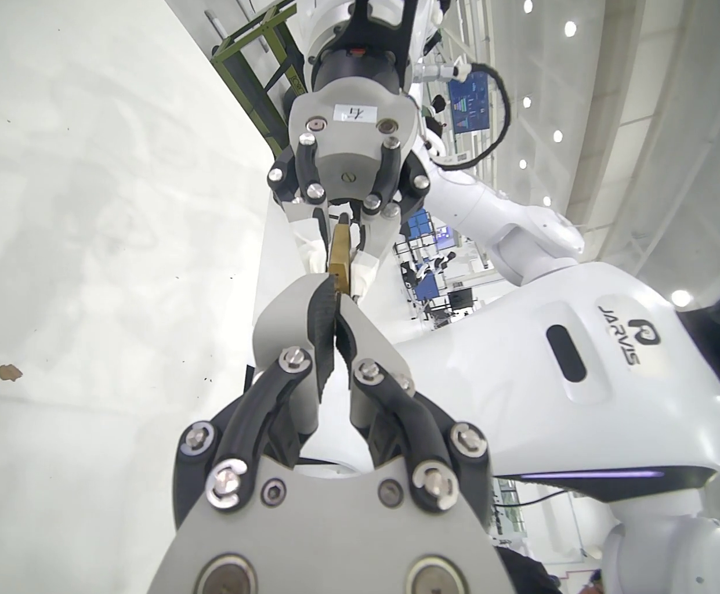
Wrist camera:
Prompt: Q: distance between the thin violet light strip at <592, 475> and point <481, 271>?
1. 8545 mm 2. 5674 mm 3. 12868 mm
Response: 2

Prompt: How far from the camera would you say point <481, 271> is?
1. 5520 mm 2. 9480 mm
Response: 1

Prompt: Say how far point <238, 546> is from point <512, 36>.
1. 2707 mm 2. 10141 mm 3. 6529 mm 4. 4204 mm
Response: 3

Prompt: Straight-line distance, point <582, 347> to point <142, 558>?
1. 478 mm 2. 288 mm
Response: 1

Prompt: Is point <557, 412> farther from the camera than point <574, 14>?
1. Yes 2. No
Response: 2

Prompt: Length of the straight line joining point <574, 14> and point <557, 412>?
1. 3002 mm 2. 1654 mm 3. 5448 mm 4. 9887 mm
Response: 3

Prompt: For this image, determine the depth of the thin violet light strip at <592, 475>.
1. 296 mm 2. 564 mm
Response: 1

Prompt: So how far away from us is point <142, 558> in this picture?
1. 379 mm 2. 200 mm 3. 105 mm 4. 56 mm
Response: 2

